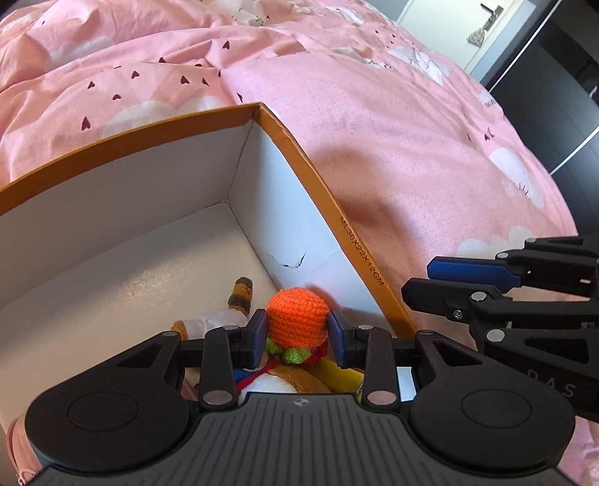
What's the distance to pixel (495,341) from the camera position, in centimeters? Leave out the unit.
7.9
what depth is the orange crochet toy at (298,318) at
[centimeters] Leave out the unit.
14.6
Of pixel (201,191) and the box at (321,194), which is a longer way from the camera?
pixel (201,191)
